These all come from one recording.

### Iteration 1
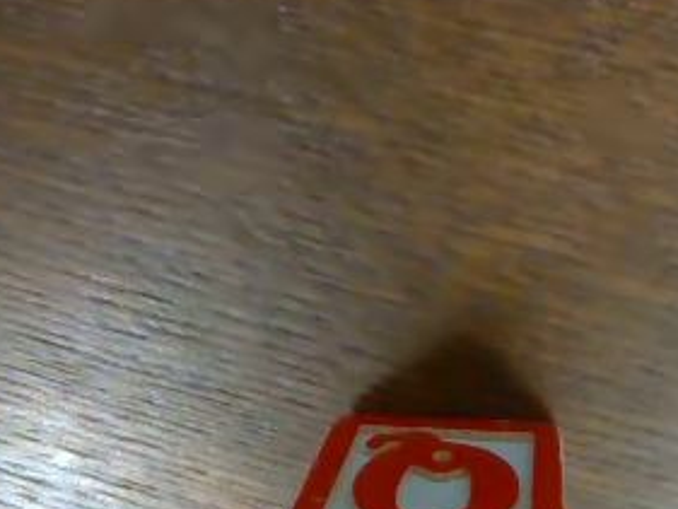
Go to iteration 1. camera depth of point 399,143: 9 cm

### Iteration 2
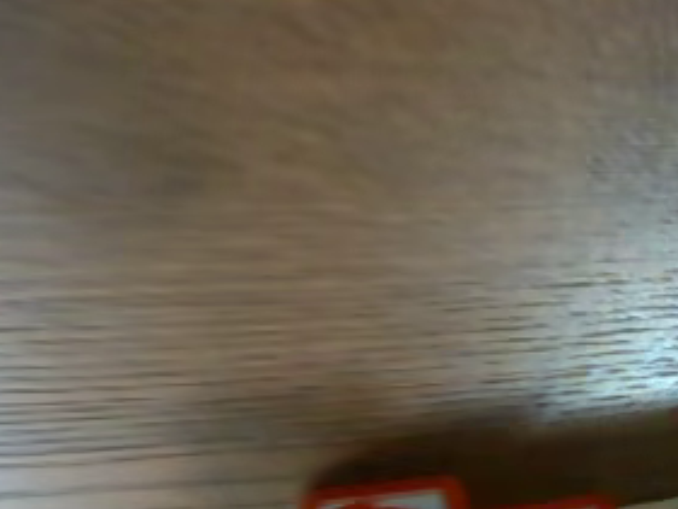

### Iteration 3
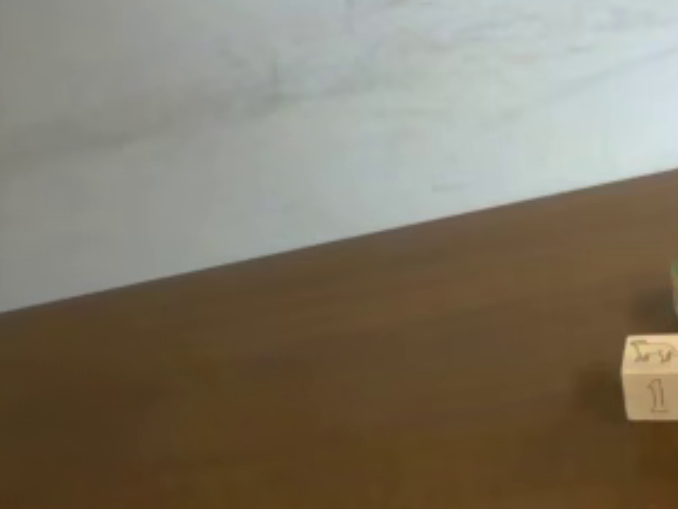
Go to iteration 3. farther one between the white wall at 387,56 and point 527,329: The white wall at 387,56
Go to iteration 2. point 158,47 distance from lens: 10 cm
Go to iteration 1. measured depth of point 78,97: 10 cm
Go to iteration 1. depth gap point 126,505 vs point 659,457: 3 cm
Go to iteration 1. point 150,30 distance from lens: 10 cm
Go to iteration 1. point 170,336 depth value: 11 cm
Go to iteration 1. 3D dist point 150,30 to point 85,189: 2 cm
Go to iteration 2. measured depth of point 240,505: 14 cm
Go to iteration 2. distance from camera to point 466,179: 11 cm
